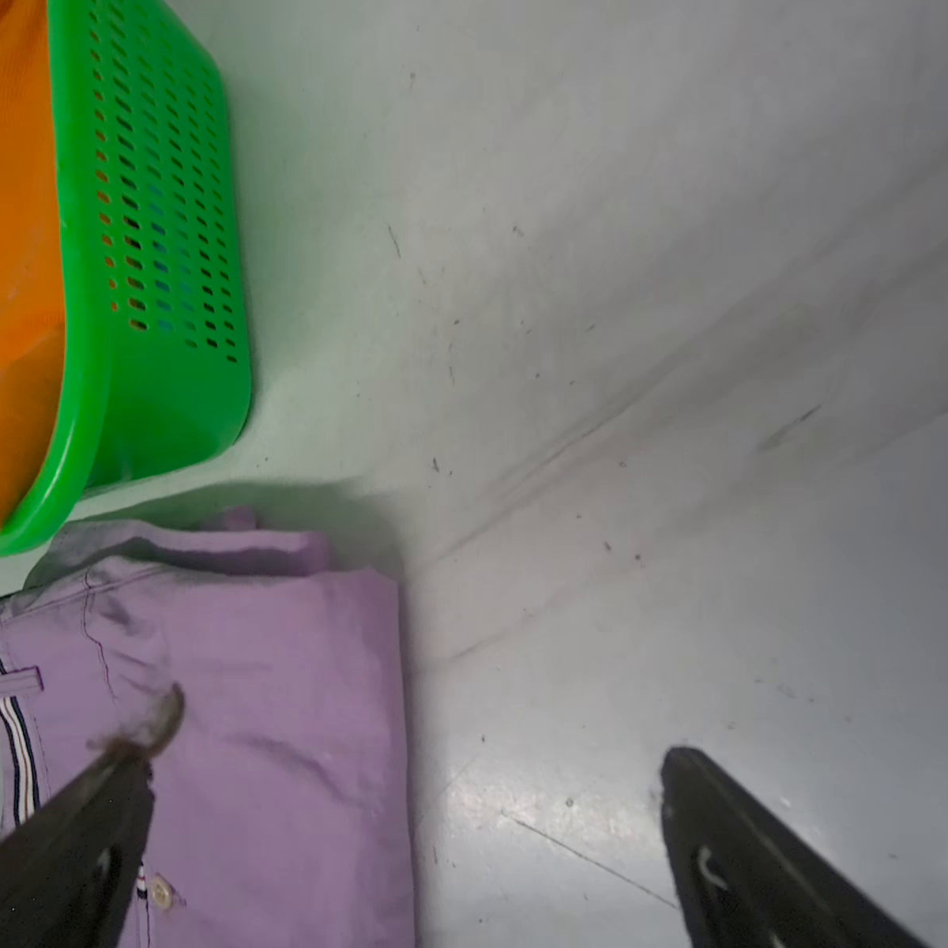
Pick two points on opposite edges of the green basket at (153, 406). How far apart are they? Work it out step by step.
Real span ≈ 22.6 cm
Edge pixels: (20, 551), (205, 52)
Span in the image = √((205 − 20)² + (551 − 52)²) = 532 px
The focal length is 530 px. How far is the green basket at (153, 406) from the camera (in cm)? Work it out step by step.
Distance from the camera = focal length × real span ÷ span in the image = 530 × 22.6 ÷ 532 = 22.5 cm
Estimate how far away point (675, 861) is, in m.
0.101
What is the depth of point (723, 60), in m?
0.151
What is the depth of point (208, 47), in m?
0.285
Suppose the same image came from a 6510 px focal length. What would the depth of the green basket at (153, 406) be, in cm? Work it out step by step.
Distance from the camera = focal length × real span ÷ span in the image = 6510 × 22.6 ÷ 532 = 276.6 cm
